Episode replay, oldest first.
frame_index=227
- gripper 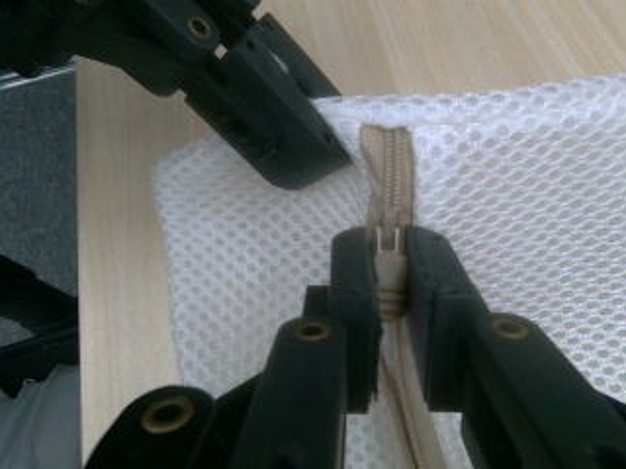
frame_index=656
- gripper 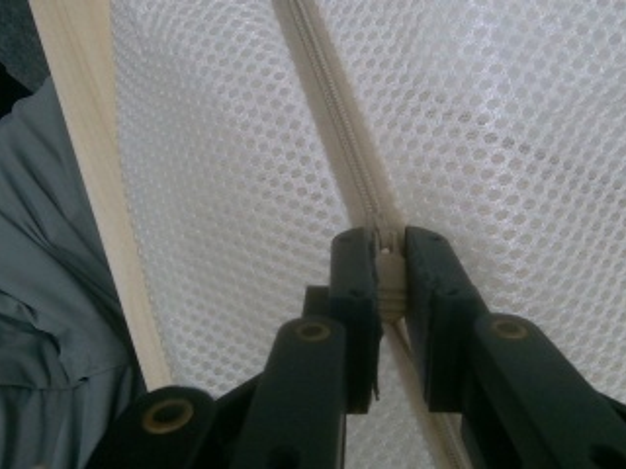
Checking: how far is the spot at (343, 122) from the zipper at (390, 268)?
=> 4.5 centimetres
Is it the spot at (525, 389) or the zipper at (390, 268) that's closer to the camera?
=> The spot at (525, 389)
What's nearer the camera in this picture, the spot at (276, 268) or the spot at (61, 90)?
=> The spot at (276, 268)
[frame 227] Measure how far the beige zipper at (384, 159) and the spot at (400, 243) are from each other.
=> 2.2 centimetres
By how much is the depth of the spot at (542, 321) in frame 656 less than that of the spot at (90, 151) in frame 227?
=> 7.9 centimetres
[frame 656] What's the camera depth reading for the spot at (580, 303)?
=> 10.3 centimetres
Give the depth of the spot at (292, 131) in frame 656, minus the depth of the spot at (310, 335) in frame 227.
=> 5.1 centimetres
